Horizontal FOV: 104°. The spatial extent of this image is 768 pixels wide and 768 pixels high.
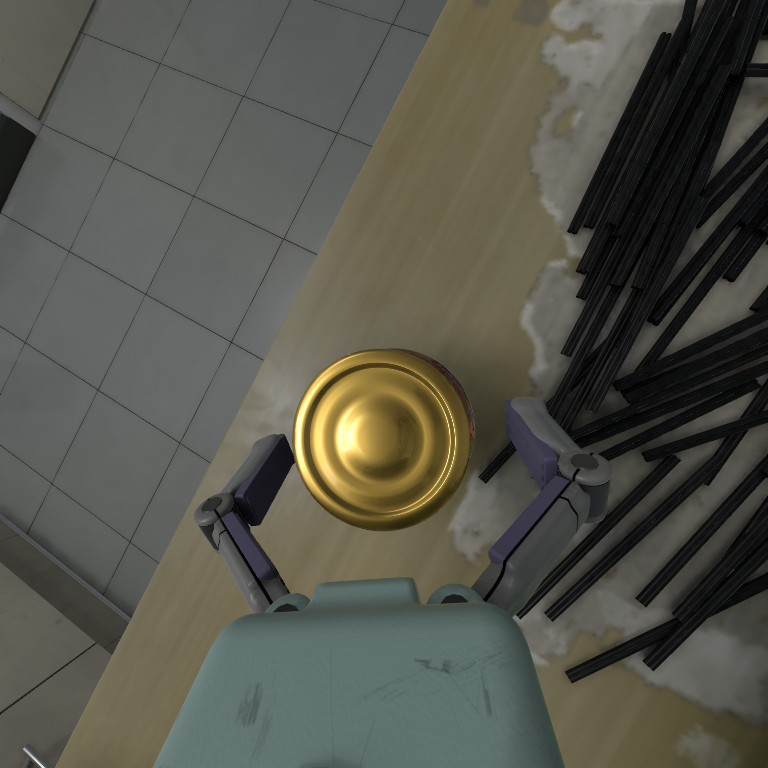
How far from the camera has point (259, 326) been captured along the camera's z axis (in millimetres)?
1032

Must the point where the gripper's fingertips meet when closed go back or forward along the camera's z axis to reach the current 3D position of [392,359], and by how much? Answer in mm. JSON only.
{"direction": "back", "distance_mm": 34}

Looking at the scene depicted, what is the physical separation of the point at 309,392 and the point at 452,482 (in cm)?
5.3

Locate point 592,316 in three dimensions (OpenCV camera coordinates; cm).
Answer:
(12.4, -4.0, 17.7)

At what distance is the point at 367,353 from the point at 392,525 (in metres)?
0.054

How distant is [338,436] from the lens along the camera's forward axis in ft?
0.319

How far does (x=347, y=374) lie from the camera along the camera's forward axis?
97mm

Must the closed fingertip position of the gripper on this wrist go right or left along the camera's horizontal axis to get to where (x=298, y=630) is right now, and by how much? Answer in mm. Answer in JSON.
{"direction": "left", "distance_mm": 18}

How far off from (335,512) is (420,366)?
0.053m

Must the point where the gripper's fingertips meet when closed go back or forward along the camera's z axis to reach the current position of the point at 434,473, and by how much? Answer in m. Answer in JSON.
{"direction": "back", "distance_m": 0.036}

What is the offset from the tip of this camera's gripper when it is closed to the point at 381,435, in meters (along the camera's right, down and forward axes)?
(-0.004, -0.004, -0.034)

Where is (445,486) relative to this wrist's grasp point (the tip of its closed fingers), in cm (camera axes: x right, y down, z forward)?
(1.5, 1.1, -3.8)

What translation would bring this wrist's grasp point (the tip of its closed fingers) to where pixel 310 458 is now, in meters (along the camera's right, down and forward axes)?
(-0.027, 0.004, -0.030)

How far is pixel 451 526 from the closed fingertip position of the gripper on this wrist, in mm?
96

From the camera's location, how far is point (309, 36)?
41.54 inches

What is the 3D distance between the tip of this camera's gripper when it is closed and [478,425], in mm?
79

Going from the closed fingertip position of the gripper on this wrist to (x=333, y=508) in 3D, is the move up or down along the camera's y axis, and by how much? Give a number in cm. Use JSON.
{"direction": "down", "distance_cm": 1.9}

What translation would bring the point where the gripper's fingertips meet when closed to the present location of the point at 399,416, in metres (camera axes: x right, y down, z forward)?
(0.001, -0.010, -0.034)

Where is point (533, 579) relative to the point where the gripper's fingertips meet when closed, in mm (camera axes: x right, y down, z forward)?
(28, 21, -65)

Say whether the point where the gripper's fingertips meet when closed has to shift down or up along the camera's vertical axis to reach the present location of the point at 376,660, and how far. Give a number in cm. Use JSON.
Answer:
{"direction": "down", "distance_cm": 2.1}
